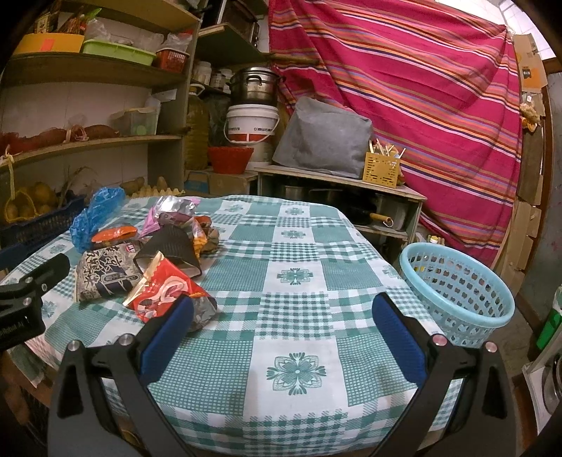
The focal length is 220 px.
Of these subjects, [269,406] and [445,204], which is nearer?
[269,406]

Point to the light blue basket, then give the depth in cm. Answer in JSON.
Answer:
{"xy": [457, 292], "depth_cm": 34.9}

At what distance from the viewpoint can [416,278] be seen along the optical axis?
0.818ft

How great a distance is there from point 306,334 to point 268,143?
1.104 meters

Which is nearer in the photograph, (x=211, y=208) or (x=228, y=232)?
(x=228, y=232)

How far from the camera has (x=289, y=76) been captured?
112.7cm

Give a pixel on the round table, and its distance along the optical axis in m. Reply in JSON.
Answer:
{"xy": [299, 246], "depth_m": 0.383}

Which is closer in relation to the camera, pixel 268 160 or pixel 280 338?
pixel 280 338

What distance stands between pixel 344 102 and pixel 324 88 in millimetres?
142

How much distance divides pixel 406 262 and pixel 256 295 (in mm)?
224

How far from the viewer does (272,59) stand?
1.091 metres

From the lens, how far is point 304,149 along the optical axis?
101.3 cm

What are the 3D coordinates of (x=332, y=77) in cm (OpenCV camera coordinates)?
(30.2, -90.9, 103.3)

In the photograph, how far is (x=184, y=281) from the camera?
0.216 meters

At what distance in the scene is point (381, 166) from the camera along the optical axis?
818 millimetres

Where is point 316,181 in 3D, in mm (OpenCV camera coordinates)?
(174, -249, 1070)

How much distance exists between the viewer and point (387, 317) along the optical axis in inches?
3.53

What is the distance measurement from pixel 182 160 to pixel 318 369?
3.265 ft

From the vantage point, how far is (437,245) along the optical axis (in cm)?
37.5
